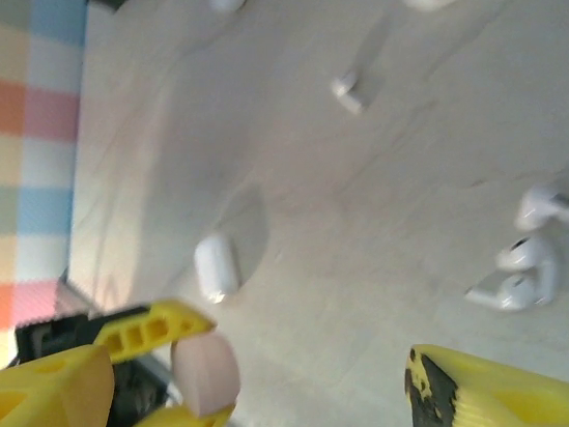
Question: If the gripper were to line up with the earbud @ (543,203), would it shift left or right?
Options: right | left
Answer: right

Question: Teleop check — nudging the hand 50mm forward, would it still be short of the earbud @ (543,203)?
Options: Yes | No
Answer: Yes

